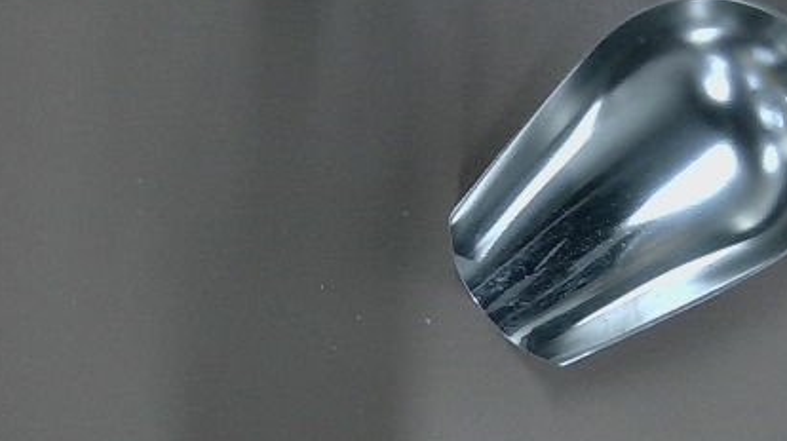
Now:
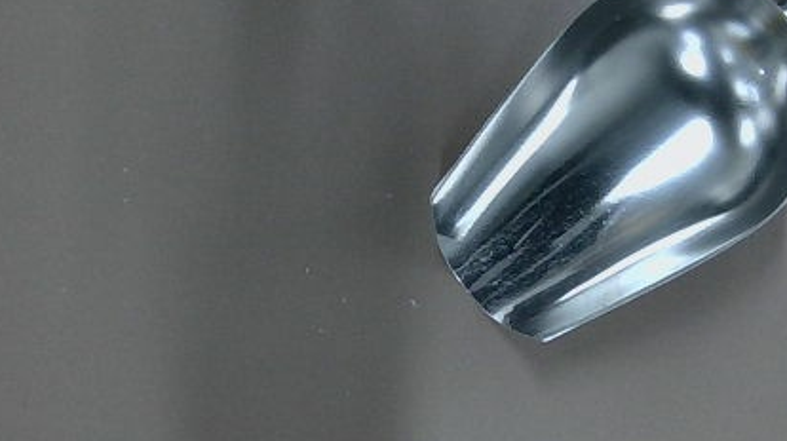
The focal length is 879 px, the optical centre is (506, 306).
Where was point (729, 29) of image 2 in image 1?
[755, 55]
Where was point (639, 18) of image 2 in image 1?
[665, 41]
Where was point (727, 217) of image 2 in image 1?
[749, 245]
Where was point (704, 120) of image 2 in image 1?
[727, 145]
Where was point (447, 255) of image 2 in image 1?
[464, 276]
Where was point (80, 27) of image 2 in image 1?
[95, 35]
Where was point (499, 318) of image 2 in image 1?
[515, 340]
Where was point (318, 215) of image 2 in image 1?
[333, 231]
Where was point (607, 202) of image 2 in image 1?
[627, 225]
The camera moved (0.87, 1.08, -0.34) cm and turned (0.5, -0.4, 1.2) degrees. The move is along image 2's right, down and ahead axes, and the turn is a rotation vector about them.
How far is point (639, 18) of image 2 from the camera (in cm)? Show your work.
In image 1: (665, 41)
Lens distortion: small
Corrected for the turn = (665, 41) rotated by (-0.5, 0.4, -1.2) degrees = (665, 46)
Parallax in y = 46 - 18 = 28 px
Pixels from centre = 46 - 306 = -260 px
Depth = (focal length * move down - pixels from centre * move ahead) / parallax = (879 * 1.08 - (-260) * (-0.34)) / 28 = (949.32 - 88.4) / 28 = 860.92 / 28 = 30.7 cm
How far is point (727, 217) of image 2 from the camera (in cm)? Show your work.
In image 1: (749, 245)
Lens distortion: small
Corrected for the turn = (749, 245) rotated by (-0.5, 0.4, -1.2) degrees = (754, 247)
Parallax in y = 247 - 217 = 30 px
Pixels from centre = 247 - 306 = -59 px
Depth = (focal length * move down - pixels from centre * move ahead) / parallax = (879 * 1.08 - (-59) * (-0.34)) / 30 = (949.32 - 20.06) / 30 = 929.26 / 30 = 31.0 cm
